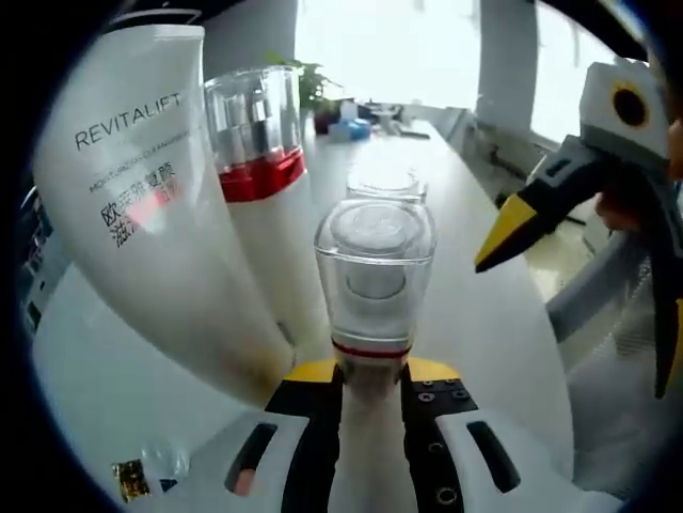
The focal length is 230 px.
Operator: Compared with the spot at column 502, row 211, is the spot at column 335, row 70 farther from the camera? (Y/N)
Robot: Y
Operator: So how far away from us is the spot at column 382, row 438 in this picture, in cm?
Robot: 10.6 cm
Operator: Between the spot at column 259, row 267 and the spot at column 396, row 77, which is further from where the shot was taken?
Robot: The spot at column 396, row 77
